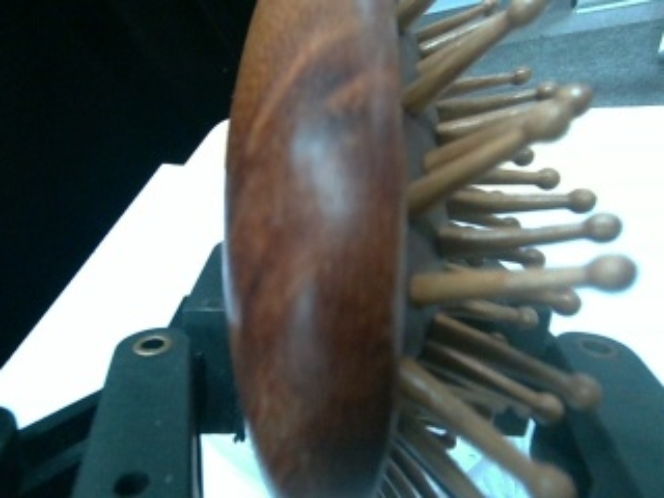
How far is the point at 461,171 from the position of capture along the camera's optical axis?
2.42 inches

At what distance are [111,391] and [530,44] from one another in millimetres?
1709

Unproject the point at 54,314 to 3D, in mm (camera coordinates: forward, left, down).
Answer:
(409, 263, 62)

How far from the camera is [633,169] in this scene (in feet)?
0.924

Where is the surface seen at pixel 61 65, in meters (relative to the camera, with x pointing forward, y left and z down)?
(0.937, 0.589, -0.400)

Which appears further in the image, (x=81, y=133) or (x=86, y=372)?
(x=81, y=133)

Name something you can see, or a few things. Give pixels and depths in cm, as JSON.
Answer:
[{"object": "brush", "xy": [310, 258], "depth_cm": 5.4}]

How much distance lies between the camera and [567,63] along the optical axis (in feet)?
4.486

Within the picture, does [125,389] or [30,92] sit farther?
[30,92]

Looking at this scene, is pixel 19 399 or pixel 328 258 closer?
pixel 328 258

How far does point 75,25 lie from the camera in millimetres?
940

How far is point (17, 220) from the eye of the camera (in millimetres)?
942

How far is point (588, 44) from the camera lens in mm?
1380

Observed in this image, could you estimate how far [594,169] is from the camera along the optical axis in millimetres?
291

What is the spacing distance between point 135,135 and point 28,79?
259mm

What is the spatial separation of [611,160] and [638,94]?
1142 mm

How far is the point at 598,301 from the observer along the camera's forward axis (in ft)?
0.786

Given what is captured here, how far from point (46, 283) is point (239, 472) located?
3.244ft
